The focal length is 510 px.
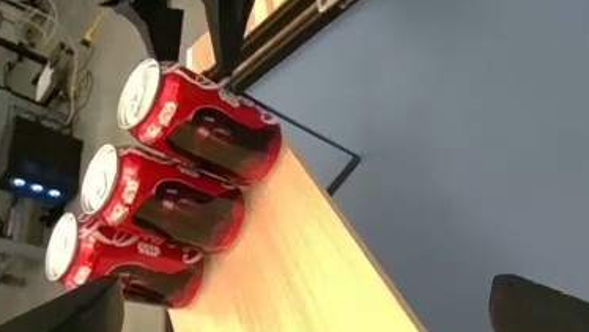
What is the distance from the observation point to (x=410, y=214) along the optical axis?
50.9 cm

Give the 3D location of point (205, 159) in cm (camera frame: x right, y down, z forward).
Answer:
(-6.8, -0.4, 38.8)

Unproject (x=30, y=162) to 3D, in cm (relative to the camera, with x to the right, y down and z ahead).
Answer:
(-156.9, -2.0, 292.9)

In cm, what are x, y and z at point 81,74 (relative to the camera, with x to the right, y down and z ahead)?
(-157.5, -67.0, 371.3)

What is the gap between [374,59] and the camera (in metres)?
0.623

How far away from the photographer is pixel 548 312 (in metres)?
0.089

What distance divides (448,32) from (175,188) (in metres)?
0.344

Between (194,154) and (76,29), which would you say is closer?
(194,154)

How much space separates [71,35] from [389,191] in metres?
3.977

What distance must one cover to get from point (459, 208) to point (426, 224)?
0.115ft

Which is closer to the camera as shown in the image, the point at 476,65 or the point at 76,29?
the point at 476,65

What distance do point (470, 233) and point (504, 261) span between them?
40 millimetres

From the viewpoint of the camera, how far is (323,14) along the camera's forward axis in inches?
27.02

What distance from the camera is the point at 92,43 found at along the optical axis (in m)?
3.878

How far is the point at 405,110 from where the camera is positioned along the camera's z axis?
0.560 meters

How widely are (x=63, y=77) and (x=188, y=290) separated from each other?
369.6 cm

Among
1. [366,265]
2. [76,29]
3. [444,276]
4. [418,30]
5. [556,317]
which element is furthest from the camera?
[76,29]

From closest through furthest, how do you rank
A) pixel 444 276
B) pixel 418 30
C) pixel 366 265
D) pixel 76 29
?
pixel 366 265, pixel 444 276, pixel 418 30, pixel 76 29

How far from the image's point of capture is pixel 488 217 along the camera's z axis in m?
0.454

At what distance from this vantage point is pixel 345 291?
0.345 m

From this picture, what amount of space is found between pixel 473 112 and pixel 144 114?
0.311 metres

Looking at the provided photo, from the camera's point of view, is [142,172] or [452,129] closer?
[142,172]

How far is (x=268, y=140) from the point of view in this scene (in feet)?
1.383
